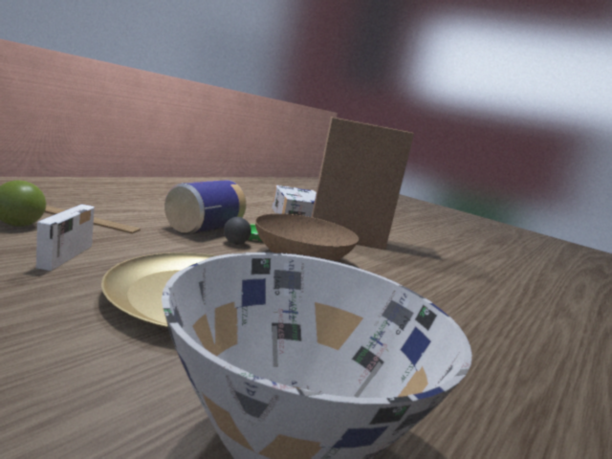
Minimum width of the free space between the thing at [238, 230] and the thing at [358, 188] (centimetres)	14
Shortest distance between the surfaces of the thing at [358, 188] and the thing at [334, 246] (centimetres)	6
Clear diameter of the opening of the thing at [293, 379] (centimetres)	17
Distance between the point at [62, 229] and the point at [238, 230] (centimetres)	22
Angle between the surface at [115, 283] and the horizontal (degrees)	26
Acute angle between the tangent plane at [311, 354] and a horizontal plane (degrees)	61
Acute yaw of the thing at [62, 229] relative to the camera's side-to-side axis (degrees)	90
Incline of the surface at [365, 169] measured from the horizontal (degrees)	90
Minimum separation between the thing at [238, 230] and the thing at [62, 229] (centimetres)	17
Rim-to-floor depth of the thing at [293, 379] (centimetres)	9
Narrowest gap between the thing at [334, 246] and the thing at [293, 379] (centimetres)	20
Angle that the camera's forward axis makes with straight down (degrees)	75
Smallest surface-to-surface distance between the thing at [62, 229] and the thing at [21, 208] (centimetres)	6
